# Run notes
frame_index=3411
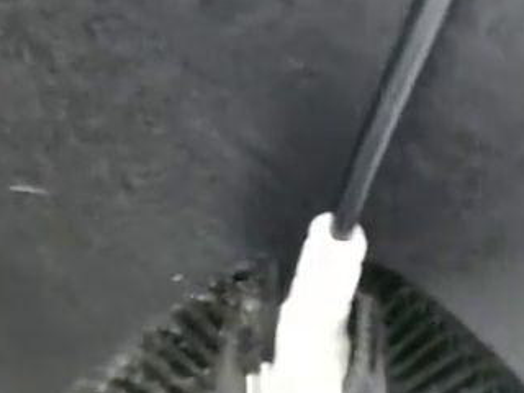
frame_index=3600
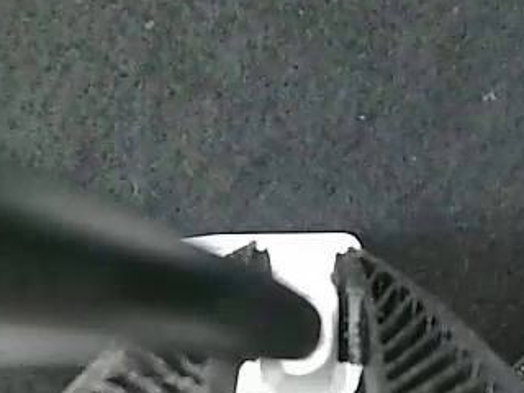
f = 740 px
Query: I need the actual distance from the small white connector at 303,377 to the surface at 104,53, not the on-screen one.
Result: Approximately 73 mm
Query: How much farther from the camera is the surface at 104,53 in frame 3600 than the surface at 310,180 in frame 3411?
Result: 36 mm
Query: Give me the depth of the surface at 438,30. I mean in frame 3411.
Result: Approximately 93 mm
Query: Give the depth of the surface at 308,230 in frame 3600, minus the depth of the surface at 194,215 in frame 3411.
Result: 26 mm
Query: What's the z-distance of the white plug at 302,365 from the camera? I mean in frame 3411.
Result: Approximately 118 mm
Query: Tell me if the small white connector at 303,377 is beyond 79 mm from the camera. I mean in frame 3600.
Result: Yes
